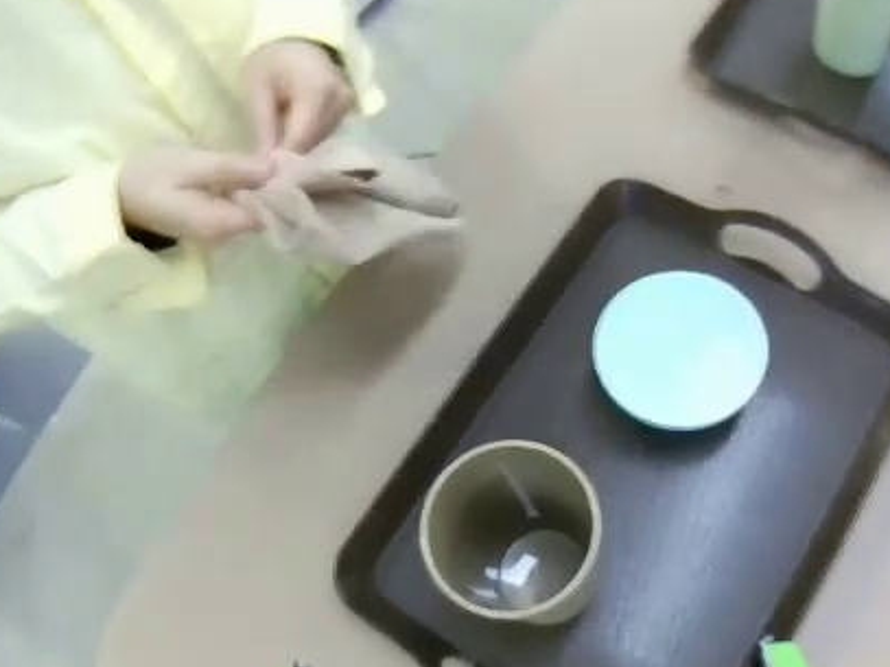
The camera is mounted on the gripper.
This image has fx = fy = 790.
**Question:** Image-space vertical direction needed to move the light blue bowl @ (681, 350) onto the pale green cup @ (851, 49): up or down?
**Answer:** up

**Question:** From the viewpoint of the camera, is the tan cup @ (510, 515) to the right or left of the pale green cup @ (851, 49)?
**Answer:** left

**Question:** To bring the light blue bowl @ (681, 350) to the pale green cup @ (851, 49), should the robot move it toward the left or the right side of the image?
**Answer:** right

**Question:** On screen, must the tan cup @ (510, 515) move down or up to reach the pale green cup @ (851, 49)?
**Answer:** up

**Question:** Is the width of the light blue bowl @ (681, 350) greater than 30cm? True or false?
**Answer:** False.

